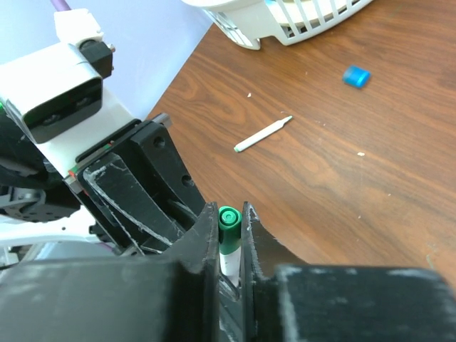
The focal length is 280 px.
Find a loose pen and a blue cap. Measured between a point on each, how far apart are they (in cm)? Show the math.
Loose pen: at (262, 135), depth: about 47.5 cm
Blue cap: at (355, 75), depth: about 40.8 cm
Offset in the image plane: about 15.1 cm
Depth offset = 47.5 - 40.8 = 6.7 cm
Total distance = sqrt(offset in the image plane^2 + depth offset^2) = sqrt(15.1^2 + 6.7^2) = 16.5 cm
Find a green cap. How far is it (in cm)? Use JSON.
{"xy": [229, 221], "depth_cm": 12.9}
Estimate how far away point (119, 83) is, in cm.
62.3
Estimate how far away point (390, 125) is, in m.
0.381
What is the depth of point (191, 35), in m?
0.653
